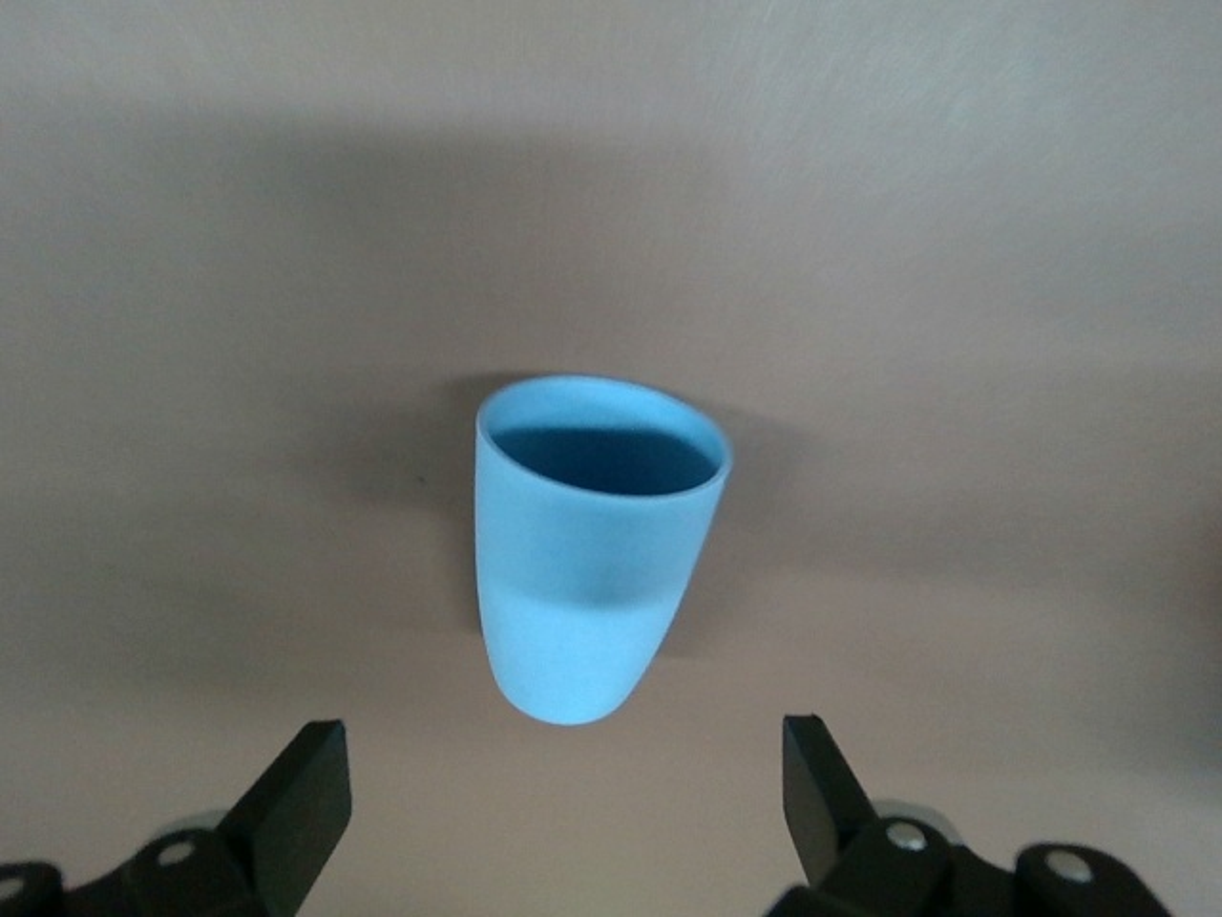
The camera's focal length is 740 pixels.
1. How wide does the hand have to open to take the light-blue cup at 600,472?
7.2 centimetres.
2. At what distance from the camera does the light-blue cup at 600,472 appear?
26.8 centimetres.
